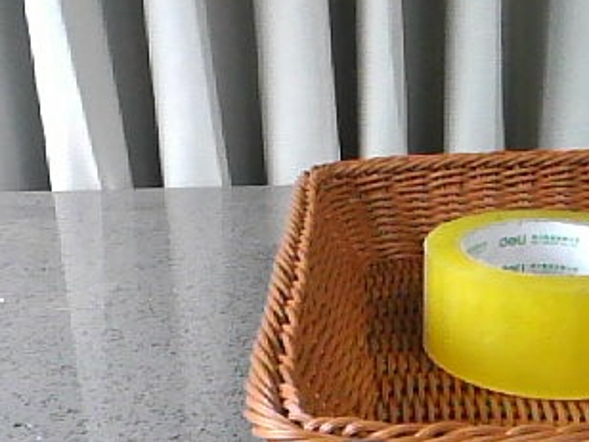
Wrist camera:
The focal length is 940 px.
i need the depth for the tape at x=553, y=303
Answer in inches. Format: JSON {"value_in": 14.5}
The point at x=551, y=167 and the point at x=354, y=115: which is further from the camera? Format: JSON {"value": "point at x=354, y=115"}
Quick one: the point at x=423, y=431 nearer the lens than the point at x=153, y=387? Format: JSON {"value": true}
